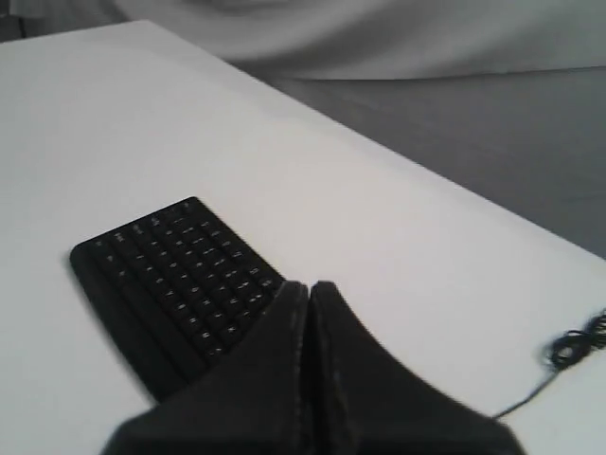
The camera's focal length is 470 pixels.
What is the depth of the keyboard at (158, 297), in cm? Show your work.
Actual size ≈ 15.1 cm
Endpoints: (109, 332), (241, 239)
Size in the image = √((241 − 109)² + (332 − 239)²) = 161 px
Distance = focal length × actual size / size in the image = 470 × 15.1 / 161 = 44.1 cm
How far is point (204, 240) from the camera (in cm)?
47.9
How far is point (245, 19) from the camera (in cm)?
133.9
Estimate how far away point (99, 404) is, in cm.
35.7
